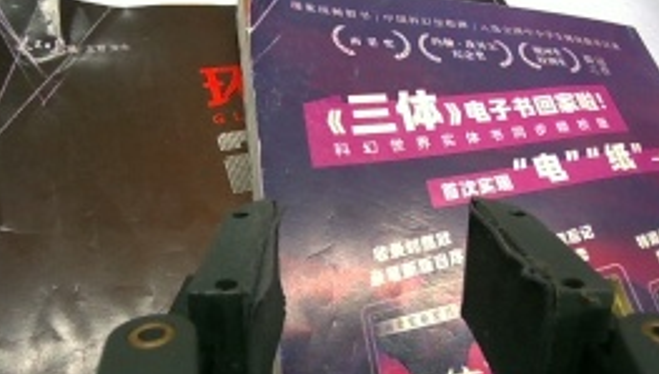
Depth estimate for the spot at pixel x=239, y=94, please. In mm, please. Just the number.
178
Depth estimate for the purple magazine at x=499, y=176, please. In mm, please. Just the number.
178
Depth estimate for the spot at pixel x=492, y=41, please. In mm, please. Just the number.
213
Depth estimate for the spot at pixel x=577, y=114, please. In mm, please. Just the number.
204
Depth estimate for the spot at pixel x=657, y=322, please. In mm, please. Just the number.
66
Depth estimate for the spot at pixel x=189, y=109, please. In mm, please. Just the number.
170
